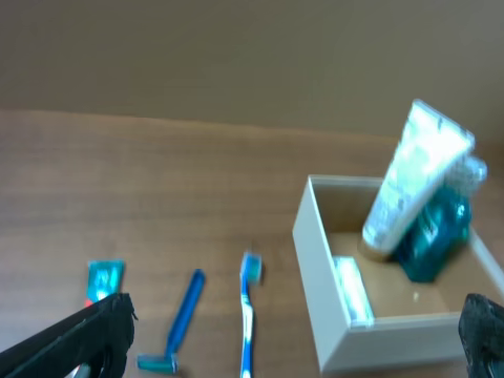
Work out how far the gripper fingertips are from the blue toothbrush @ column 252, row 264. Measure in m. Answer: 0.329
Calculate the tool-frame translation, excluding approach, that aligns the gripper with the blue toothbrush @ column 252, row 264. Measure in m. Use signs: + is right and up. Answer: [-0.057, -0.191]
